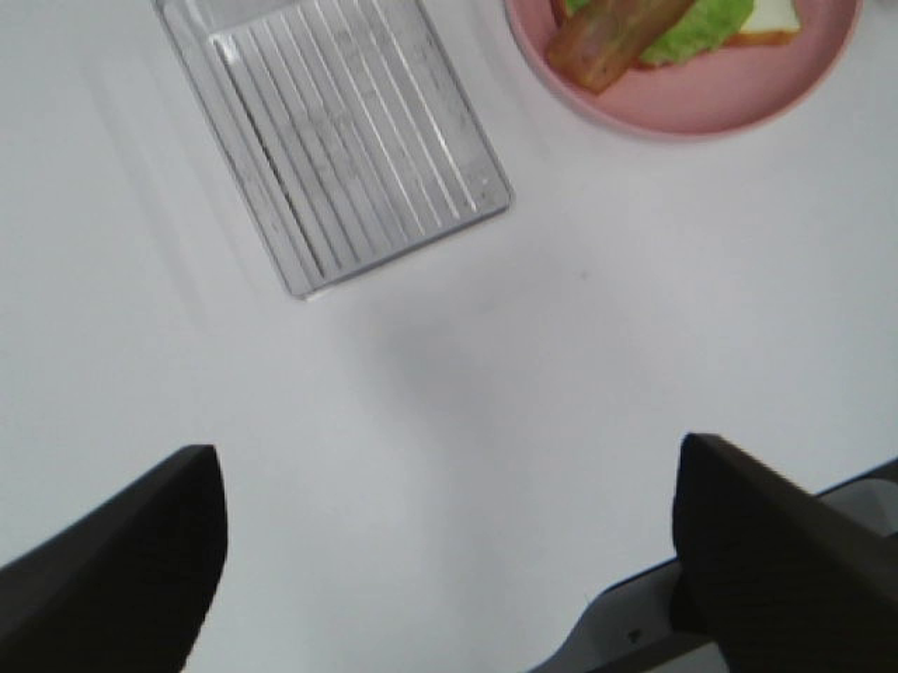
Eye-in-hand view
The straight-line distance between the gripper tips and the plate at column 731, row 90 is 38cm.
